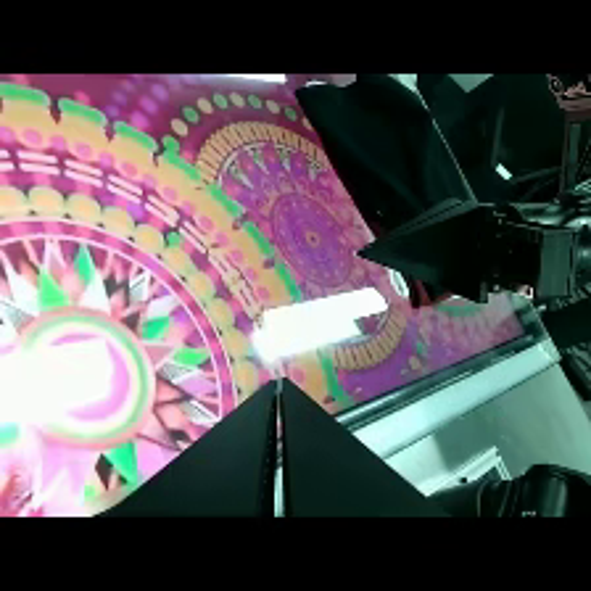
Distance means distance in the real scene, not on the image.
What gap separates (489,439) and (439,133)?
445 mm

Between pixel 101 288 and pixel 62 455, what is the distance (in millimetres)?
164

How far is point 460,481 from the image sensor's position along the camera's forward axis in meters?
0.771

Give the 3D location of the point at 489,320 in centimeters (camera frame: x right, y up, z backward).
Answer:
(35.4, -2.4, -105.1)

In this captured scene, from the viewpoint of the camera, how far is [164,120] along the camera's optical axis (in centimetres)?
75.8

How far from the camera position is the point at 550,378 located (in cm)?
108.2

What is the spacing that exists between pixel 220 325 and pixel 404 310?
1.113ft

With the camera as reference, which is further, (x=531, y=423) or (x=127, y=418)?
(x=531, y=423)

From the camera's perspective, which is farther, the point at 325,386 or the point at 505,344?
the point at 505,344

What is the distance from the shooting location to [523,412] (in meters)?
0.975

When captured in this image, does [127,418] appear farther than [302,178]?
No

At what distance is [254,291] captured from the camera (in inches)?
28.76

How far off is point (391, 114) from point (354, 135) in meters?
0.069

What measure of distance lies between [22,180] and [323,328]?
378 millimetres

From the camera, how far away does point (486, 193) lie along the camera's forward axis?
6.306ft

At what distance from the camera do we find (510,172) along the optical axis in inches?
74.85

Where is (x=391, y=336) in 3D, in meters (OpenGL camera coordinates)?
(0.158, -0.041, -0.863)

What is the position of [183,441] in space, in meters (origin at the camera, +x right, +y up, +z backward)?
(-0.085, -0.126, -0.587)

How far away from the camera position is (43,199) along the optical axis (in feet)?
1.977

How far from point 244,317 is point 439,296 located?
322mm

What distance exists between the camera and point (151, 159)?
2.344 feet
